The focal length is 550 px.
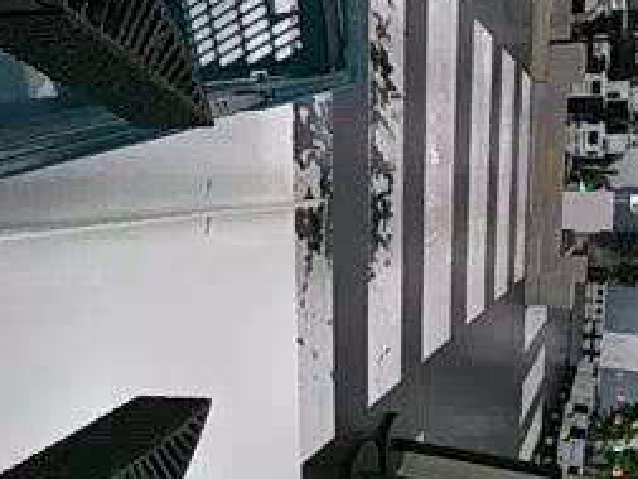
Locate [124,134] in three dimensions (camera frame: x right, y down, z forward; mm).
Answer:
(-80, -44, 247)

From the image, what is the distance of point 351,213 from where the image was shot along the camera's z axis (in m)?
2.373

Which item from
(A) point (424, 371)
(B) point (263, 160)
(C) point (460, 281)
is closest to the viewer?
(B) point (263, 160)

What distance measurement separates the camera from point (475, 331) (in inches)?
169.56

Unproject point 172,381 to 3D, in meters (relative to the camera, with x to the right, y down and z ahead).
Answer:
(-0.123, 0.124, 0.491)

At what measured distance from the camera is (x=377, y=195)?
2.580 m

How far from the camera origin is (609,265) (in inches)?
525.91

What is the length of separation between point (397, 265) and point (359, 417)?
0.787m

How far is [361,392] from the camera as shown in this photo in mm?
2536

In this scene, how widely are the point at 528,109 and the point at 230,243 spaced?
588.0 cm

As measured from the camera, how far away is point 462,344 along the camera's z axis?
3.975 metres

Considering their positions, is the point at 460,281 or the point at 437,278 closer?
the point at 437,278

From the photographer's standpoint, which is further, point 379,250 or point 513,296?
point 513,296

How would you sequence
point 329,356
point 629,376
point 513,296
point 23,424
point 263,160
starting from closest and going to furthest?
1. point 23,424
2. point 263,160
3. point 329,356
4. point 513,296
5. point 629,376

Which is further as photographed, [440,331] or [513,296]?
[513,296]

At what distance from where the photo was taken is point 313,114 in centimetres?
207.6

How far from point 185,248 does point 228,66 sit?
0.517 feet

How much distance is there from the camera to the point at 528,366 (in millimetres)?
6723

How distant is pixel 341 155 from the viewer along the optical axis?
7.427ft

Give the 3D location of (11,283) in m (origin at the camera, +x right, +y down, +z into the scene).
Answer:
(-0.190, 0.028, 0.373)

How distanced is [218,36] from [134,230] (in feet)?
0.554

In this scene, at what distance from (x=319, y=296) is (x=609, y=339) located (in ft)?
45.898

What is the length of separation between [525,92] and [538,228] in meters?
1.680
